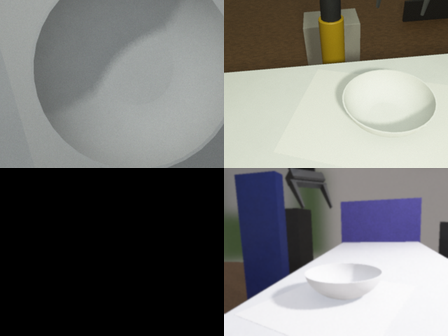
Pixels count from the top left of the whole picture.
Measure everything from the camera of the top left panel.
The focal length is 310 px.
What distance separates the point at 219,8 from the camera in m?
0.264

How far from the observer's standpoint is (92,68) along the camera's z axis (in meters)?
0.329

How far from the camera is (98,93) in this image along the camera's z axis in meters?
0.327

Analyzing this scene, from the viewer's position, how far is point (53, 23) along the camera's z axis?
29.6 cm

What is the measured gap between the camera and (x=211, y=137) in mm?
263

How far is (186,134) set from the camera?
289mm

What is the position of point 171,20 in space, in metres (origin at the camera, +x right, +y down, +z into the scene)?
(0.061, -0.065, 0.312)

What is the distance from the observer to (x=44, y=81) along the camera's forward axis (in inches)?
11.68

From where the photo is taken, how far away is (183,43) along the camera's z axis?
31.4 centimetres

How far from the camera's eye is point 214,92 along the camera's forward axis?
28.7 cm
